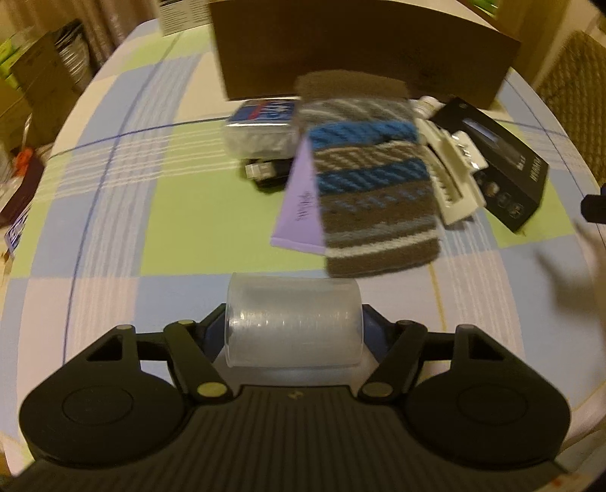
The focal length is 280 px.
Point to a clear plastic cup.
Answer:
[293,326]

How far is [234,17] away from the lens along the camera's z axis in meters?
0.190

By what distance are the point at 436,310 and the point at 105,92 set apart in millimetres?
499

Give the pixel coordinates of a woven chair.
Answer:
(575, 106)

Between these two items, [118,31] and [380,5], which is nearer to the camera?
[380,5]

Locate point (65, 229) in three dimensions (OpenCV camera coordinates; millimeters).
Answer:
(-229, -11, 213)

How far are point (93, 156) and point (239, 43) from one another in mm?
205

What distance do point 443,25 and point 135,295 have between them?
1.213 ft

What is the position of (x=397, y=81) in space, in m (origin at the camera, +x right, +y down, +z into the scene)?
(0.080, -0.125, 0.185)

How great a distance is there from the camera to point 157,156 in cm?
24.9

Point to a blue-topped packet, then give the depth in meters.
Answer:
(261, 125), 0.192 meters

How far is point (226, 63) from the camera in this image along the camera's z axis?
0.778ft

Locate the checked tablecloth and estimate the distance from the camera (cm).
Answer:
[151,212], 22.0 cm

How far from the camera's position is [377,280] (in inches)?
7.47

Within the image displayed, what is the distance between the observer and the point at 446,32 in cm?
19.6

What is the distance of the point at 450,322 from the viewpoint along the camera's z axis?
0.173 meters

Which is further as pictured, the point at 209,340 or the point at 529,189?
the point at 529,189

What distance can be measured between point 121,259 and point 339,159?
18.5cm

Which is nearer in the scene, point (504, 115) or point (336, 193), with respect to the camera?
point (336, 193)

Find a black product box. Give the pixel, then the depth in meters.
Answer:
(504, 170), 0.183 meters

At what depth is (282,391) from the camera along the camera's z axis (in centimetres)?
6.1

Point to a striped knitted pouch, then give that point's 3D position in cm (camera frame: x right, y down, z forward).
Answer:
(375, 196), at (5.3, -2.9, 18.1)

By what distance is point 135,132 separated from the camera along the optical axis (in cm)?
26.9
